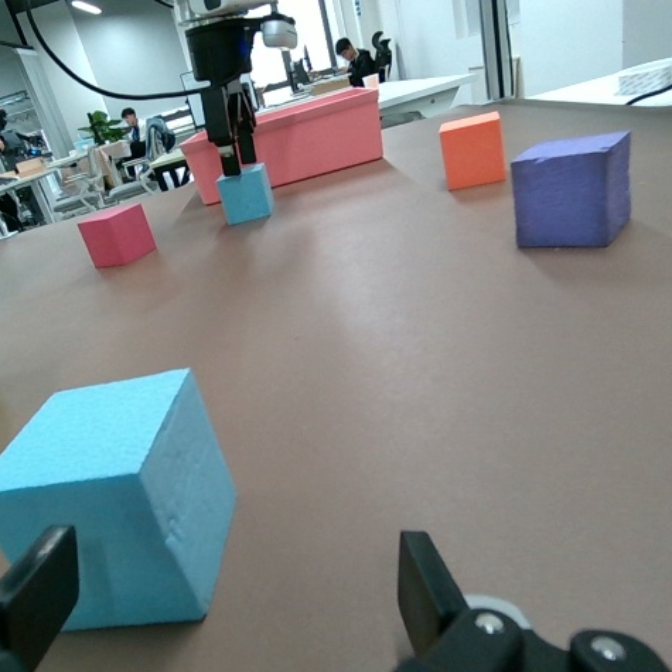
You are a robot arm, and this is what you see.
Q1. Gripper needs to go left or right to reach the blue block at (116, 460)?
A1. My answer: left.

